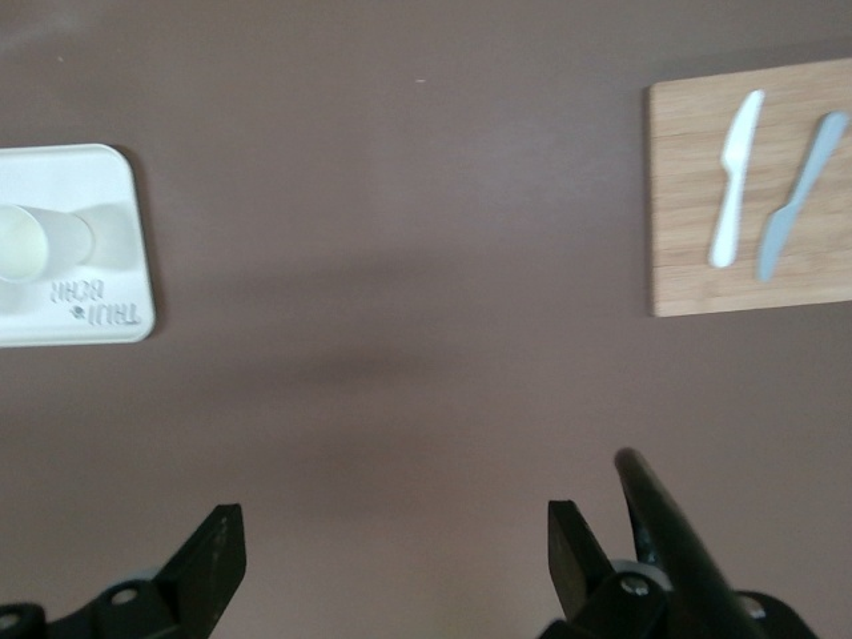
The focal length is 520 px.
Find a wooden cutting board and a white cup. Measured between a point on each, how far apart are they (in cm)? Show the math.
Wooden cutting board: pixel (690, 112), depth ~ 50.5 cm
White cup: pixel (43, 242), depth ~ 53.1 cm
Offset in the image plane ~ 67.2 cm
Depth offset = 53.1 - 50.5 = 2.6 cm
Total distance = sqrt(offset in the image plane**2 + depth offset**2) = sqrt(67.2**2 + 2.6**2) = 67.3 cm
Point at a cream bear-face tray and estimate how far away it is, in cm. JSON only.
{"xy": [96, 300], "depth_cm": 59.6}
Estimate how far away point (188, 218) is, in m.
0.57
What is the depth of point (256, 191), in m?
0.56
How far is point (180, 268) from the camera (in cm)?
58.5
